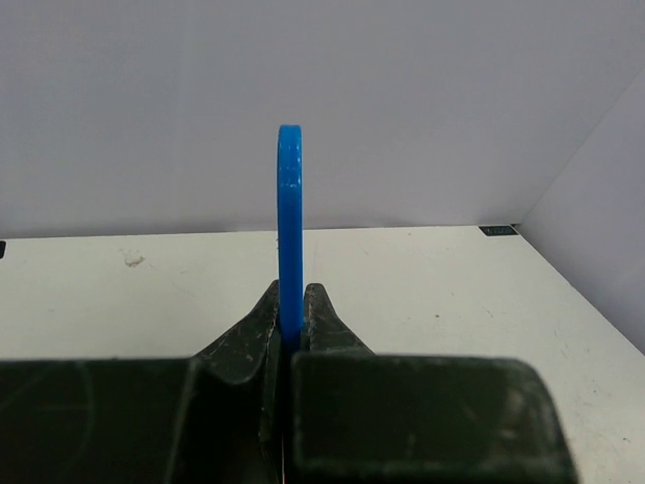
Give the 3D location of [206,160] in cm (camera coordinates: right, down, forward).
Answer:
(-16.3, -11.4, 57.0)

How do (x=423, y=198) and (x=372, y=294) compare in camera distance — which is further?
(x=423, y=198)

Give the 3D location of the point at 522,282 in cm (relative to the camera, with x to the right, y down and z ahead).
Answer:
(39.6, 8.0, 81.0)

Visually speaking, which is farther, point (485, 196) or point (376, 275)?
point (485, 196)

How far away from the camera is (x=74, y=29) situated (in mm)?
408

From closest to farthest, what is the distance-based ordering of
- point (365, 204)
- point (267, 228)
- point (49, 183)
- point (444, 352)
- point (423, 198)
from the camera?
point (49, 183) < point (444, 352) < point (267, 228) < point (365, 204) < point (423, 198)

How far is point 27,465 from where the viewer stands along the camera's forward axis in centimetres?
2.9

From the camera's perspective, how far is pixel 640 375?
70.2 cm

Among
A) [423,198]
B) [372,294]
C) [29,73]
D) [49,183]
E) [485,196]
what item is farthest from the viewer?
[485,196]

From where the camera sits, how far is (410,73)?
59.6cm

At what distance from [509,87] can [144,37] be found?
0.57 m

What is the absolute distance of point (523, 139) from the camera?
79.6 cm

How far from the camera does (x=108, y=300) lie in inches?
19.81

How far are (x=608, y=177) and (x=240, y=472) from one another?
0.99 meters

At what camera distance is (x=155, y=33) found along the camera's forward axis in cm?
43.9

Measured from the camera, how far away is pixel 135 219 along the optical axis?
590 millimetres

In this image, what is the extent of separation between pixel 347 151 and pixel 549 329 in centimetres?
47.5

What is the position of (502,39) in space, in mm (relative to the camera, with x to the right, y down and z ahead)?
(271, -304, 615)

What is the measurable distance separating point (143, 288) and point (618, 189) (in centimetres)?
89.3

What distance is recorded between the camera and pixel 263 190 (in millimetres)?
644

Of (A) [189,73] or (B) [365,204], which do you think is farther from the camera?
(B) [365,204]

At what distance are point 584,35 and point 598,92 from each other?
15.6 centimetres

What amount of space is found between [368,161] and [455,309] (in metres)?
0.29
